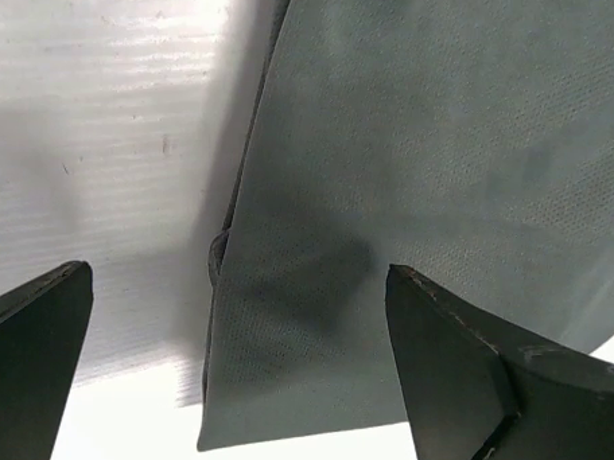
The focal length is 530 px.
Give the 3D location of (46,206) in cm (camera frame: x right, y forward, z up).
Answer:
(-7.1, 13.7, 0.6)

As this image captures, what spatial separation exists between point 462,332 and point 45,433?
0.093 meters

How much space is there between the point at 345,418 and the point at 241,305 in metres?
0.077

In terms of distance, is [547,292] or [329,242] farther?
[547,292]

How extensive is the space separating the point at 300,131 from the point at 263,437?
122mm

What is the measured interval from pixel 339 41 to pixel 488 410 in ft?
0.301

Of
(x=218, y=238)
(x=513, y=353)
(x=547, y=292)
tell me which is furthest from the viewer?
(x=547, y=292)

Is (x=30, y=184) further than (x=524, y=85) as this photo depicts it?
No

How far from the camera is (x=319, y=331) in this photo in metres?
0.180

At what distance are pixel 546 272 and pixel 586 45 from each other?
3.33 inches

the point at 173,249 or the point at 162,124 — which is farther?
the point at 173,249

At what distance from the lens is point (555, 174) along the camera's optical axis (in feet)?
0.606

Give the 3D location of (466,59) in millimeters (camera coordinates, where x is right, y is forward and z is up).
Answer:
(44, 151, 48)

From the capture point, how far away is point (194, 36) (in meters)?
0.129

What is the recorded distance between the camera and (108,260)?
15.5 centimetres

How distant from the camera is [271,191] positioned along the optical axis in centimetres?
15.0

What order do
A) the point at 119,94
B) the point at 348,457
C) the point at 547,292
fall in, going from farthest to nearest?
1. the point at 348,457
2. the point at 547,292
3. the point at 119,94

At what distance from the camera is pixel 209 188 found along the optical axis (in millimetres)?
156

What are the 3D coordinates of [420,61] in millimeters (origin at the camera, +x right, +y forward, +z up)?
(31, 146, 46)

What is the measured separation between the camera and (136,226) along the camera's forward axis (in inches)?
6.03

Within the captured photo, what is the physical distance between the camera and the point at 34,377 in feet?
0.357

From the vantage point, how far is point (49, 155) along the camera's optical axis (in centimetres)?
13.0

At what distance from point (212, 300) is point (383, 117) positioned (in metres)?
0.077
